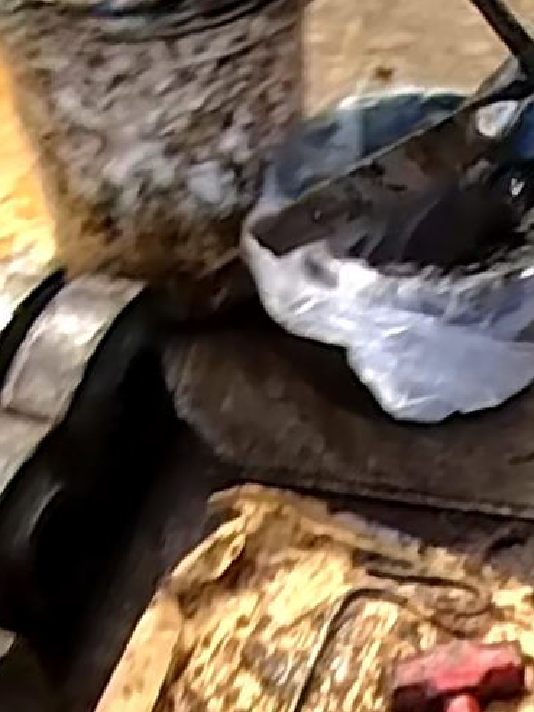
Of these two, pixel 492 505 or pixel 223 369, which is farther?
pixel 223 369

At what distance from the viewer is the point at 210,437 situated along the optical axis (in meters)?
0.94

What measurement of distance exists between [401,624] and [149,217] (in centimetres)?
42.5

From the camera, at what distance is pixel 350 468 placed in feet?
3.00

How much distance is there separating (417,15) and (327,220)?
0.76 meters

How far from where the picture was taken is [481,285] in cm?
80.9

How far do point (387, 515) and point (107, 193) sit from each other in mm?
373

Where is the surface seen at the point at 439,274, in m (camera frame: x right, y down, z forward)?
(0.139, -0.064, 0.824)

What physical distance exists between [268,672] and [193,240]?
401 millimetres

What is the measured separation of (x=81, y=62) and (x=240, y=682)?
0.50m

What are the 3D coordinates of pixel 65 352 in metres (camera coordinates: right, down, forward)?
(-0.156, -0.001, 0.803)

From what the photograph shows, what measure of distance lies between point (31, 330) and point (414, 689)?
0.41m

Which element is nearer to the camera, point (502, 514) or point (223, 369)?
point (502, 514)

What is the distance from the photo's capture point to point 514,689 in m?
0.75

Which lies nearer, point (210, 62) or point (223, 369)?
point (210, 62)

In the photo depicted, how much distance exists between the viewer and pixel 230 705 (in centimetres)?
76.5

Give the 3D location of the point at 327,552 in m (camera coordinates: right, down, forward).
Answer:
(0.052, 0.166, 0.847)

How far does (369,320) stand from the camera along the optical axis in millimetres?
810

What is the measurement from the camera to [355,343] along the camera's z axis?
32.02 inches

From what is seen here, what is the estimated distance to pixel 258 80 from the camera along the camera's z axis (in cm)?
88.2

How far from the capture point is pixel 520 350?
0.84m
